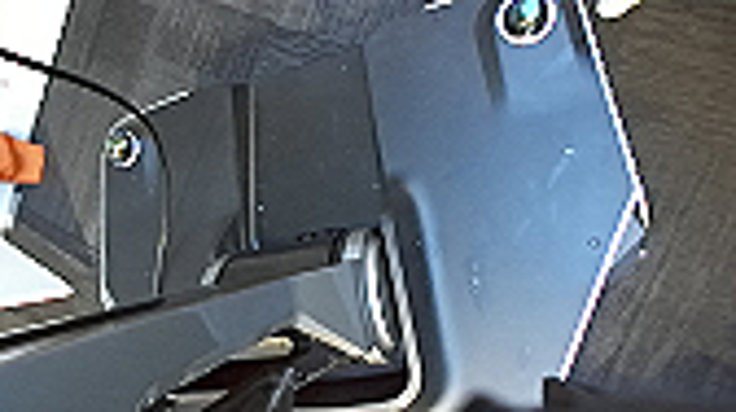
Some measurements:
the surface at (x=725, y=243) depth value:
58.4 centimeters.
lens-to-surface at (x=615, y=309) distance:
62.9 centimeters.
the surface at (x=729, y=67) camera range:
58.5 centimeters.
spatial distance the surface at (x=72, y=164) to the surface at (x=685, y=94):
125.4 centimeters.
